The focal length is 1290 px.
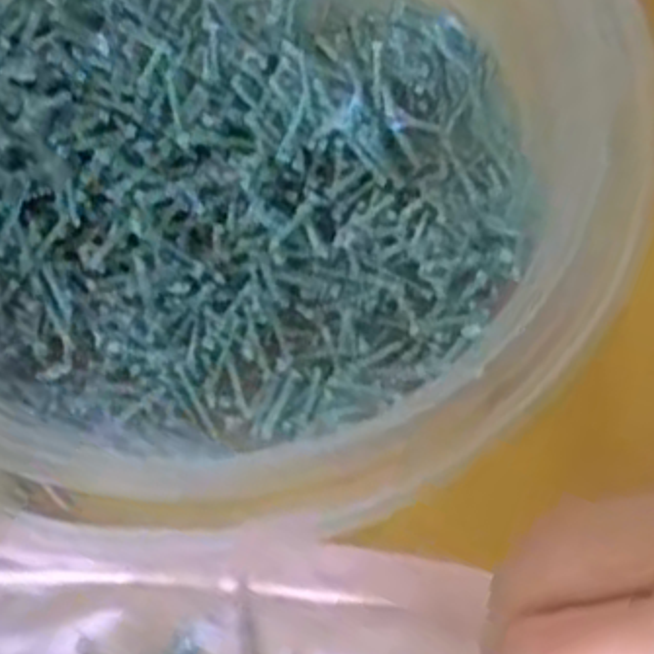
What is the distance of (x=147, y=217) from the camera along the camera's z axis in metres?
0.32

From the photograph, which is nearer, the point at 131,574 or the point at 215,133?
the point at 131,574

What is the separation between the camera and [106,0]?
0.36m

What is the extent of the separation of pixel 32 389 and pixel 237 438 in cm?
5.1

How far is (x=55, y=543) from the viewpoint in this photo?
0.990ft

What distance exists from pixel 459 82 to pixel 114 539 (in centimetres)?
15.1

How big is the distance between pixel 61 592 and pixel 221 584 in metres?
0.04

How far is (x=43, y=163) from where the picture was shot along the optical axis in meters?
0.32

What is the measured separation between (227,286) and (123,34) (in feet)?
0.26

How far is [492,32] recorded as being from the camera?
358 mm

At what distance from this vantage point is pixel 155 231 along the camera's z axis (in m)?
0.32

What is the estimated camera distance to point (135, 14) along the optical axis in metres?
0.35

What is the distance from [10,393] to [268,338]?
6.4cm

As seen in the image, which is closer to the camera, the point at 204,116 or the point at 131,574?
the point at 131,574

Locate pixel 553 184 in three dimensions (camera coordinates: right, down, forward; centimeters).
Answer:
(5.7, -3.6, 32.8)

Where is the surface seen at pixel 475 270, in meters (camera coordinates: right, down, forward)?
(0.037, -0.014, 0.320)

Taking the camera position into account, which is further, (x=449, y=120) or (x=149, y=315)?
(x=449, y=120)

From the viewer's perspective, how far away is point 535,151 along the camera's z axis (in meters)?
0.34

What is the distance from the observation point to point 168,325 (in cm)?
31.4

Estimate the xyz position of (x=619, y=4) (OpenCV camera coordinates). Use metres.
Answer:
(0.073, -0.080, 0.325)

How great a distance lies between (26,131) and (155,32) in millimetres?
49
